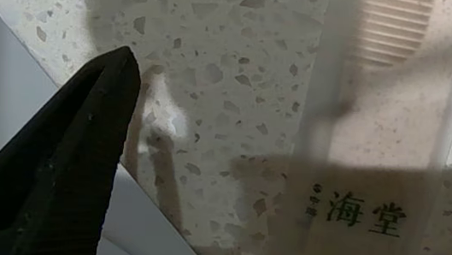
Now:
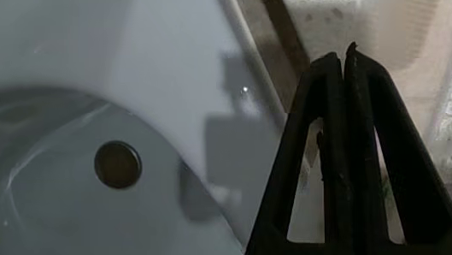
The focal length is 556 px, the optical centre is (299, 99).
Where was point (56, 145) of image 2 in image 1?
out of view
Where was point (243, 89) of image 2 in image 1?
hidden
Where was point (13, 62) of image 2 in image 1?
out of view
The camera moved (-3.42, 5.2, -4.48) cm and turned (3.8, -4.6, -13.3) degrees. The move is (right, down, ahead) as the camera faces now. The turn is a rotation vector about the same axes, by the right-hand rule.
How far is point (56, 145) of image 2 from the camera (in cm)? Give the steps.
In image 1: out of view, so can't triangulate
Estimated depth ≈ 89.2 cm
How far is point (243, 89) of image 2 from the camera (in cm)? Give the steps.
In image 1: hidden, so can't triangulate
Estimated depth ≈ 44.2 cm
